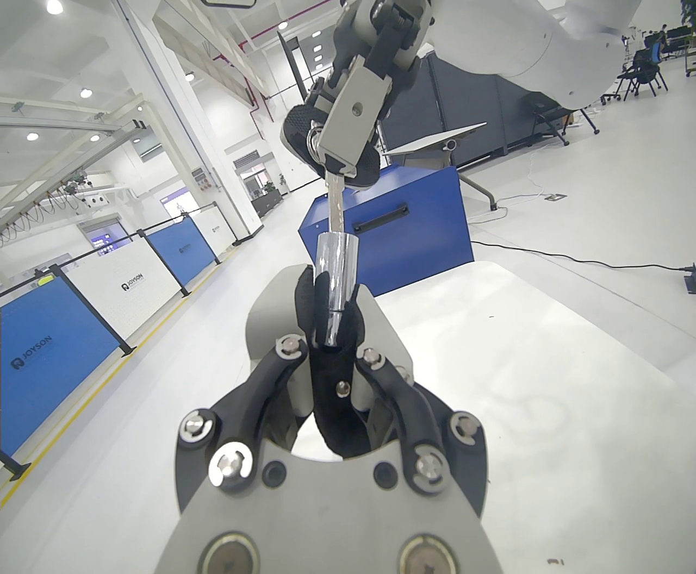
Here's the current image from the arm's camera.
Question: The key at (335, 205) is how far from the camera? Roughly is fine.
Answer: 13 cm.

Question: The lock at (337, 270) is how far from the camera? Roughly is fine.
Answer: 11 cm.

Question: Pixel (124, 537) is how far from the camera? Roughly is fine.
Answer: 97 cm.

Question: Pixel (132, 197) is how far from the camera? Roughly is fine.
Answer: 561 cm.

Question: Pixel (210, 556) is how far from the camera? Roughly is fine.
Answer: 5 cm.

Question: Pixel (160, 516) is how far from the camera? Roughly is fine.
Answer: 101 cm.

